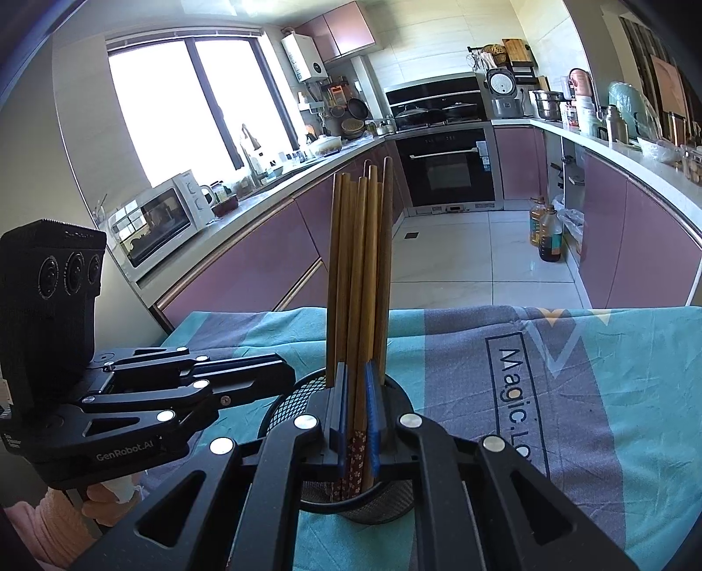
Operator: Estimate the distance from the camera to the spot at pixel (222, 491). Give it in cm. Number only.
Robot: 4.9
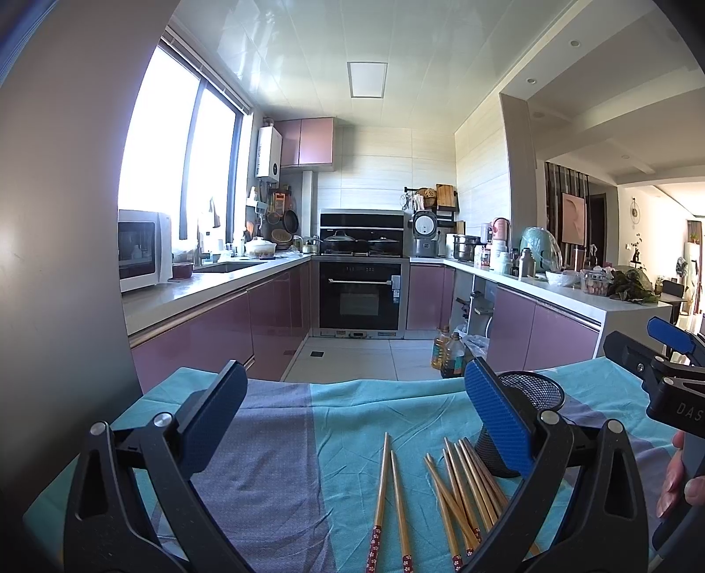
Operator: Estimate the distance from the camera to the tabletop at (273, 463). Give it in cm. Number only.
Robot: 23.9
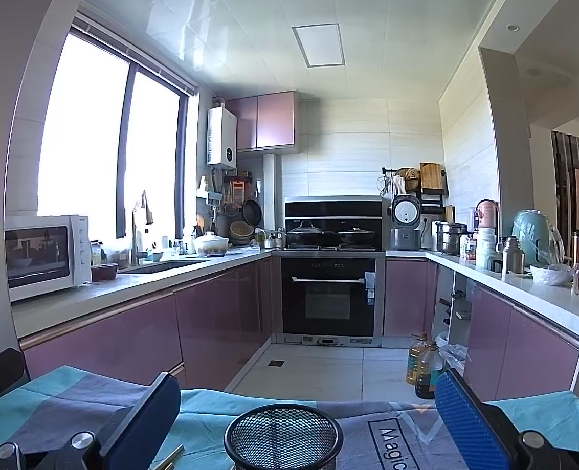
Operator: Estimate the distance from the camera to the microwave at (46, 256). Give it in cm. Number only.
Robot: 78.2
